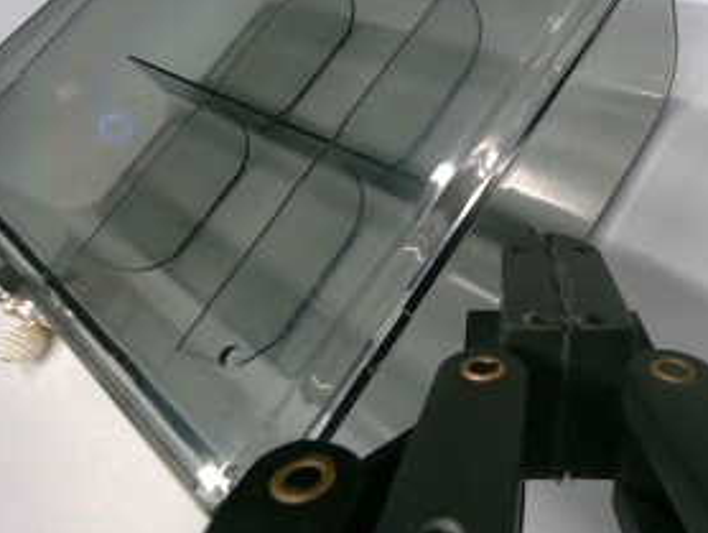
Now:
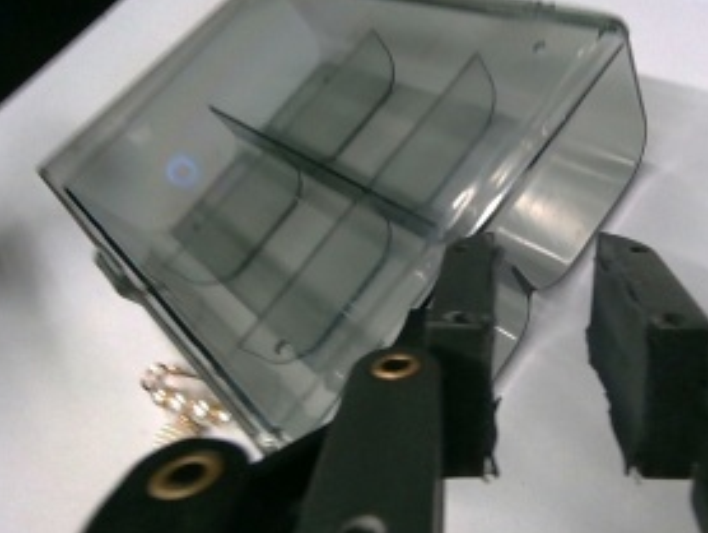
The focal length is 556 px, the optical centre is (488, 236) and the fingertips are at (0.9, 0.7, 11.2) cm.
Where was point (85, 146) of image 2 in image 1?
out of view
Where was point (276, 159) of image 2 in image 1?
[216, 116]
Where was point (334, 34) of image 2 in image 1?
out of view
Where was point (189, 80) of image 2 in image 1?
[98, 23]
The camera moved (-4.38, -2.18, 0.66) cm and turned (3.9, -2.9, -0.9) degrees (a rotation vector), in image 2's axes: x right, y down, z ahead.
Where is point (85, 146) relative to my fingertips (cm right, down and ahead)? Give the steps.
In image 1: out of view, so can't triangulate
Estimated depth ≈ 21.6 cm
Right of the camera = (x − centre x) × depth ÷ focal length = (85 − 488) × 21.6 ÷ 556 = -15.7 cm
Down from the camera = (y − centre y) × depth ÷ focal length = (146 − 236) × 21.6 ÷ 556 = -3.5 cm
Offset = (right, down, depth) − fingertips = (-15.7, -3.5, 21.6) − (0.9, 0.7, 11.2) = (-16.6, -4.2, 10.4) cm
If I closed now, would that point be between the fingertips? no
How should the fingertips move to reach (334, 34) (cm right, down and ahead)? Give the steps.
In image 1: out of view, so can't triangulate
Estimated depth ≈ 24.8 cm
Right of the camera = (x − centre x) × depth ÷ focal length = (334 − 488) × 24.8 ÷ 556 = -6.9 cm
Down from the camera = (y − centre y) × depth ÷ focal length = (34 − 236) × 24.8 ÷ 556 = -9.0 cm
Offset = (right, down, depth) − fingertips = (-6.9, -9.0, 24.8) − (0.9, 0.7, 11.2) = (-7.8, -9.7, 13.6) cm
If I closed now, would that point be between the fingertips? no
